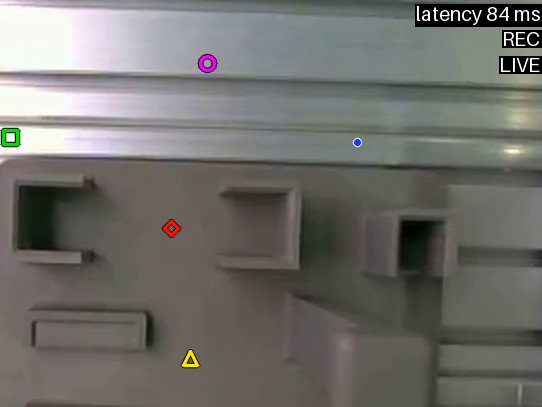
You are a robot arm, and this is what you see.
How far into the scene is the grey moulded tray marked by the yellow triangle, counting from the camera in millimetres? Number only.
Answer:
358
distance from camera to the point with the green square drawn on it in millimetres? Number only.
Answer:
357
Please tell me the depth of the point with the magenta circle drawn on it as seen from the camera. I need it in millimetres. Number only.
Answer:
372
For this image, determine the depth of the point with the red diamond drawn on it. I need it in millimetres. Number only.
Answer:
360
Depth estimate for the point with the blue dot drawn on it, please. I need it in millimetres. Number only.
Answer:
381
